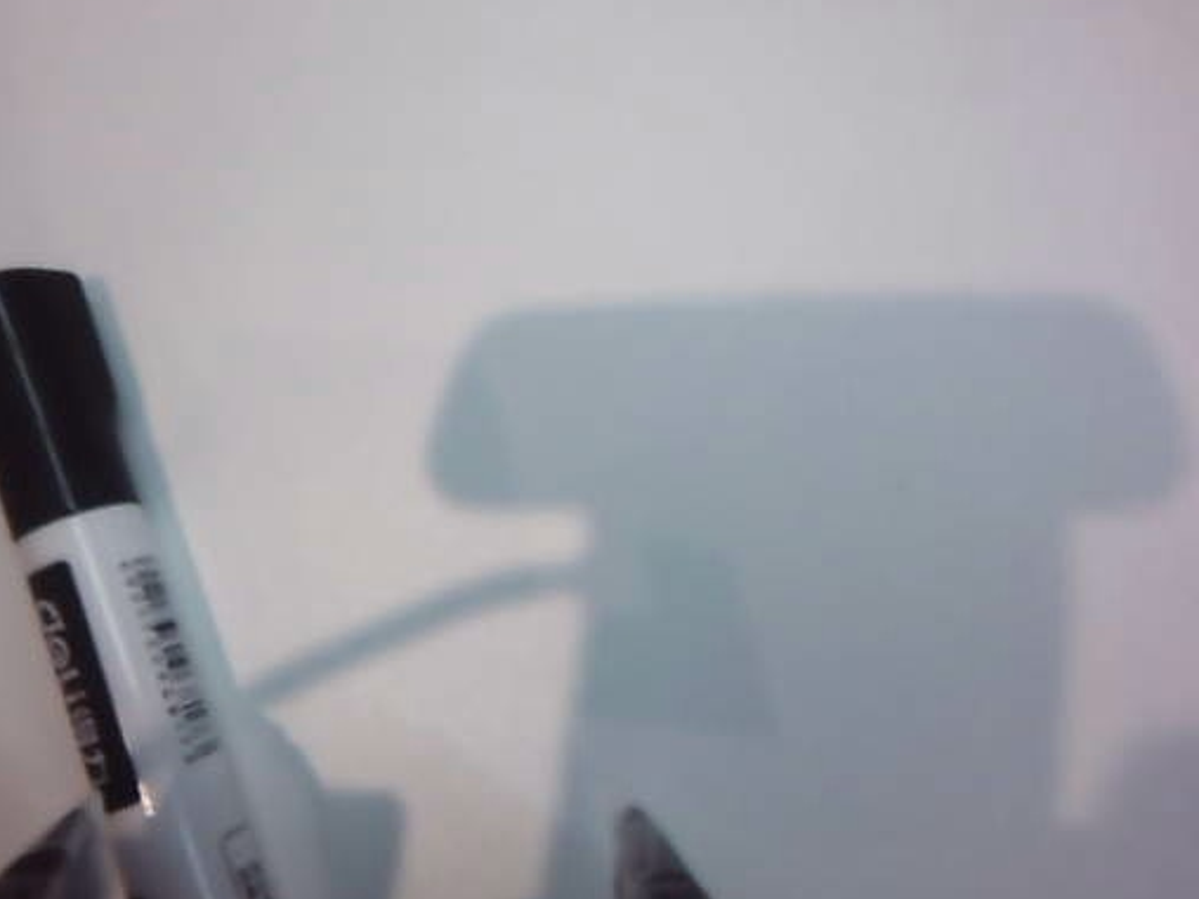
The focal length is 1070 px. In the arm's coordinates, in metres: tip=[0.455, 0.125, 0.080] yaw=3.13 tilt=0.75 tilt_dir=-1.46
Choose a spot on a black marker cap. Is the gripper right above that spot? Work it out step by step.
Black marker cap: pixel (22, 331)
Going straight down, the gripper lands at: (413, 780)
Offset right in the picture ≈ -0.045 m
Offset up in the picture ≈ 0.050 m
Picture right, in the arm's axes = (cos(yaw), sin(yaw)) = (cos(3.13), sin(3.13)) = (-1.000, 0.012)
Picture up, in the arm's axes = (-sin(yaw), cos(yaw)) = (-0.012, -1.000)
Move = offset right * picture right + offset up * picture up = -0.045 * (-1.000, 0.012) + 0.050 * (-0.012, -1.000) = (0.044, -0.051) m
Goal = tip + move = (0.455, 0.125) + (0.044, -0.051) = (0.499, 0.074) m
Length of the move = sqrt(0.044^2 + (-0.051)^2) = 0.067 m
Lined up (within 0.02 m)? 0.067 >= 0.02, so no
